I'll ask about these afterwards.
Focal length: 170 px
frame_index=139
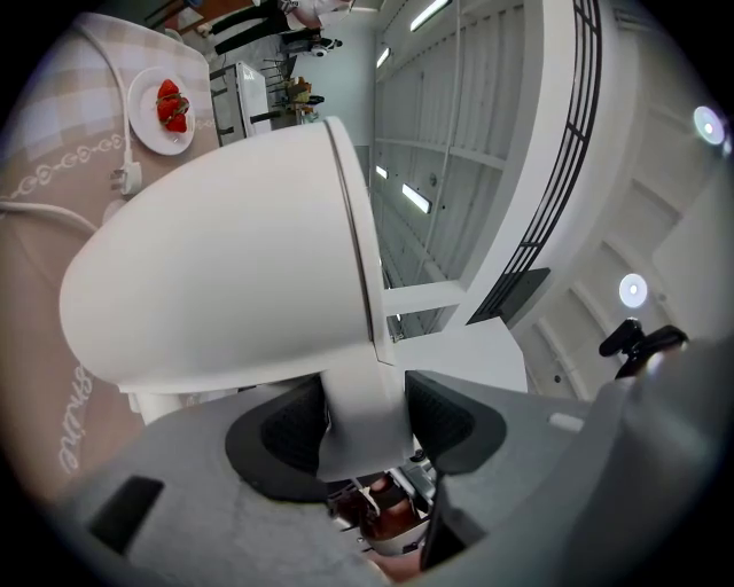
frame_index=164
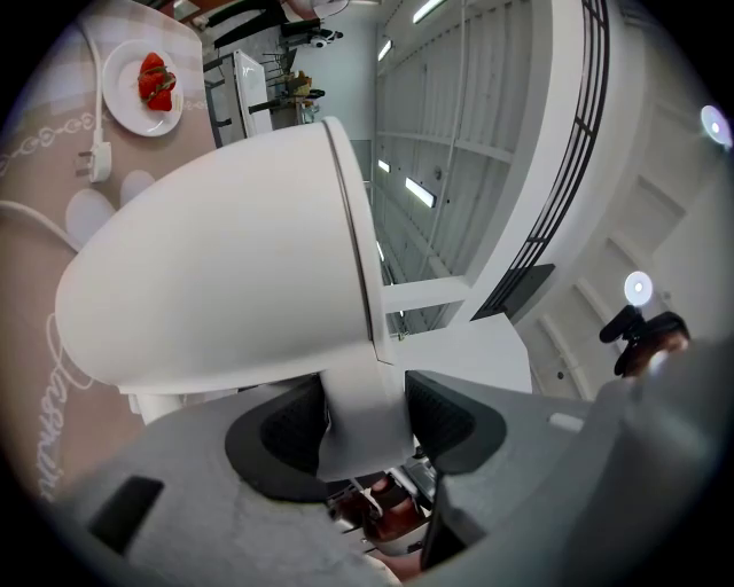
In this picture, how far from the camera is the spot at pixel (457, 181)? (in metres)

2.11

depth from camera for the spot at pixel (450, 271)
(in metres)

2.77

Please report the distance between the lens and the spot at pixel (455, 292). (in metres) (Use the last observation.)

1.96

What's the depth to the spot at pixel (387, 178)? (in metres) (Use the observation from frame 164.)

4.92

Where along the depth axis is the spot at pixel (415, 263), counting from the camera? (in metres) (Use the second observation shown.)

4.03

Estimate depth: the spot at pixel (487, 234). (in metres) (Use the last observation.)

1.54

